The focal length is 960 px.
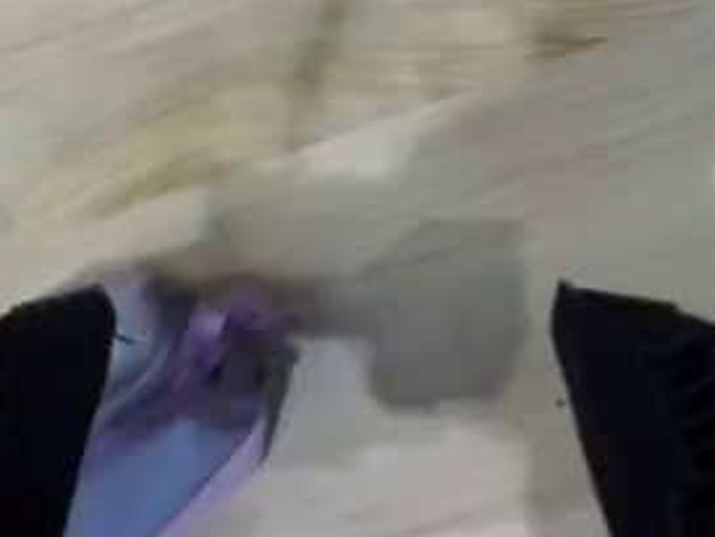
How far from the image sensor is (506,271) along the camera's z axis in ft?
0.988

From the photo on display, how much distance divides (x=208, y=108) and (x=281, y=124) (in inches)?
0.97

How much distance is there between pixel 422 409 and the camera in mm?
314

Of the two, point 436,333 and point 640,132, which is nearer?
point 640,132

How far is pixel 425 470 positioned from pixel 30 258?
15.1cm

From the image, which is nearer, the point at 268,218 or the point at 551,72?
the point at 551,72

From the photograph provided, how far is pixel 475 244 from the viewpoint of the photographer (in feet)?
0.987

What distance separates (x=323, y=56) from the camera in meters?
0.296

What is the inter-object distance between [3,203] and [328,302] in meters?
0.116

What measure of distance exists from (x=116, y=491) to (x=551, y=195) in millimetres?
156

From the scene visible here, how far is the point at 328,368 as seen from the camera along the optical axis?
0.316 metres

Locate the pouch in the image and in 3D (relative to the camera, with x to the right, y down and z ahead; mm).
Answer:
[161,402], at (-58, 39, 279)

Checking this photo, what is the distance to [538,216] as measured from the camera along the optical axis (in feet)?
0.972

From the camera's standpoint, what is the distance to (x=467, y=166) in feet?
0.973

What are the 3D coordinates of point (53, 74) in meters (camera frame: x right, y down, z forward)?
(-0.100, -0.064, 0.311)

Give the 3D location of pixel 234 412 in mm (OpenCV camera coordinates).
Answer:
(-37, 43, 286)

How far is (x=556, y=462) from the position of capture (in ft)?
1.018
